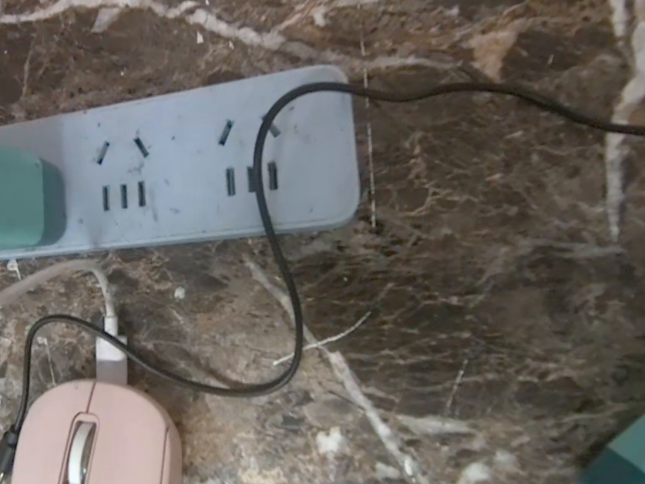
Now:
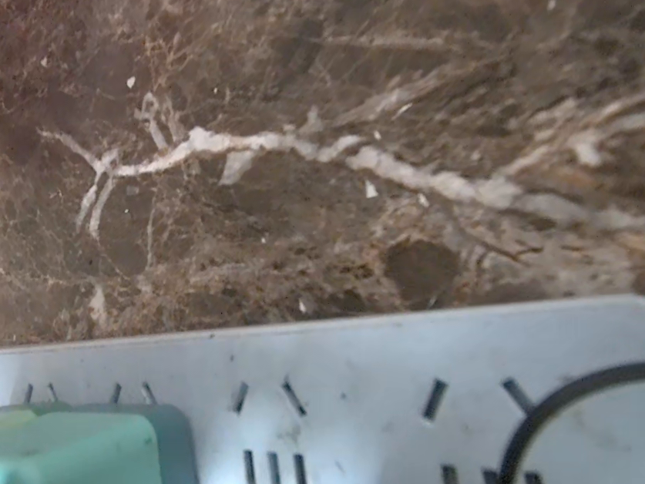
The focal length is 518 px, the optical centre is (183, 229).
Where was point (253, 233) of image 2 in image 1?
[114, 68]
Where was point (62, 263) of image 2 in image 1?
out of view
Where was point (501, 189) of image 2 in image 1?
[275, 38]
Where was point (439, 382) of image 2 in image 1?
[229, 121]
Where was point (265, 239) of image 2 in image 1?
[123, 72]
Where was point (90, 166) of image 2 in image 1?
out of view
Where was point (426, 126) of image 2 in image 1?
out of view
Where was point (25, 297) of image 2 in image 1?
out of view
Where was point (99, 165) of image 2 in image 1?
out of view
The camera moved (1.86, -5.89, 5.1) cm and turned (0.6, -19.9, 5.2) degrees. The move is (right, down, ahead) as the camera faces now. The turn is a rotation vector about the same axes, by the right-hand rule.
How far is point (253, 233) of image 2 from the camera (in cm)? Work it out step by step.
Same point in image 1: (114, 68)
Lens distortion: small, but non-square pixels can throw off triangulation
Estimated depth ≈ 15.2 cm
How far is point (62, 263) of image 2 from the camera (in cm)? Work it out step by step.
Same point in image 1: out of view, so can't triangulate
Estimated depth ≈ 20.8 cm
